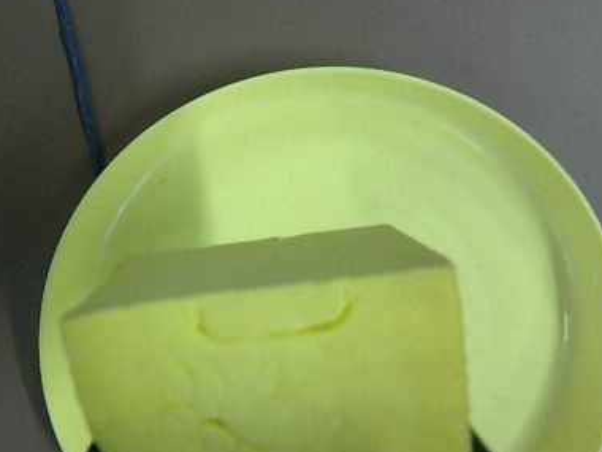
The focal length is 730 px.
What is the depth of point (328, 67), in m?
0.229
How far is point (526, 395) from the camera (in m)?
0.251
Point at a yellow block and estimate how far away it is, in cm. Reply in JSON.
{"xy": [270, 384], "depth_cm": 11.5}
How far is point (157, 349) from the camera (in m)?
0.116
